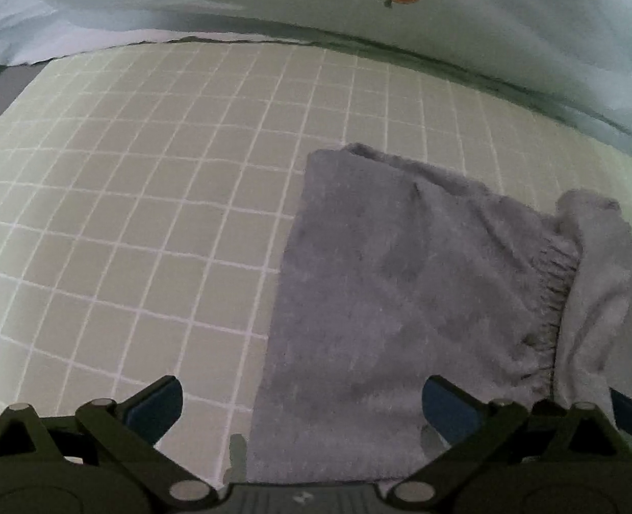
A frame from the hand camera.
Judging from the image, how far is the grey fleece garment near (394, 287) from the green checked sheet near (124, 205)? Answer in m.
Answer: Close to 0.213 m.
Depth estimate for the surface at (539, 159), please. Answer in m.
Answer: The camera is 0.353 m from the surface at (539, 159).
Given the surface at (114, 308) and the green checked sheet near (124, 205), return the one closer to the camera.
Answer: The surface at (114, 308) is nearer the lens.
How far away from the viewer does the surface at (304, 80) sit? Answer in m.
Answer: Approximately 0.372 m.
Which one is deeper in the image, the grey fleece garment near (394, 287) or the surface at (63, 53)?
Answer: The surface at (63, 53), it's more distant.
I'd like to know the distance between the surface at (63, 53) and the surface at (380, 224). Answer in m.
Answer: Around 0.506 m.
